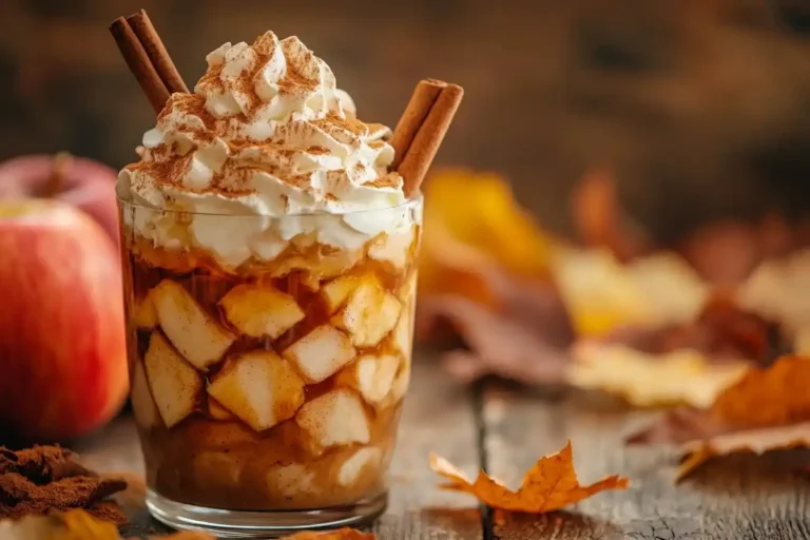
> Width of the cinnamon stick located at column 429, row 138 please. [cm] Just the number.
0.8
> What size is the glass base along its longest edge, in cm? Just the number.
6.5
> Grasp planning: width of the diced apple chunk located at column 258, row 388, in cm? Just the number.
2.5
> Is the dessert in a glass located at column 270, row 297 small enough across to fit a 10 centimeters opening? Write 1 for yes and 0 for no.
1
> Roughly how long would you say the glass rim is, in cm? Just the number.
8.6
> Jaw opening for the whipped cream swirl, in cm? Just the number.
7.3
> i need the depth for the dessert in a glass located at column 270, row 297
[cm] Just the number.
48.0
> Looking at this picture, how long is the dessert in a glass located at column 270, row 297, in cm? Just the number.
13.8
